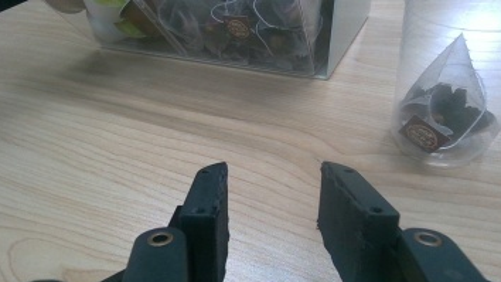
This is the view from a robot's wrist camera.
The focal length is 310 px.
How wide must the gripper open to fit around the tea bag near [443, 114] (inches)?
1.6 in
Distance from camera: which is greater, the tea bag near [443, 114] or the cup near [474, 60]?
The tea bag
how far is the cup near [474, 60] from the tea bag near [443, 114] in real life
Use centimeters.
3.0 cm
